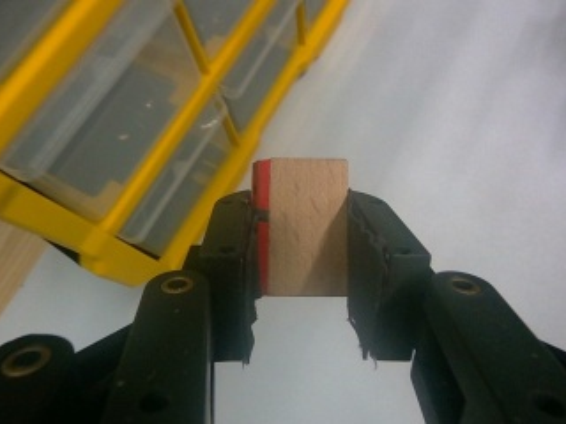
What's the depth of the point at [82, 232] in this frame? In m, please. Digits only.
0.196
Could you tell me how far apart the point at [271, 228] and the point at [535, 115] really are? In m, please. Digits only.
0.353
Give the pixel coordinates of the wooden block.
[305, 227]
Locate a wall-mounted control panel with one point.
not found
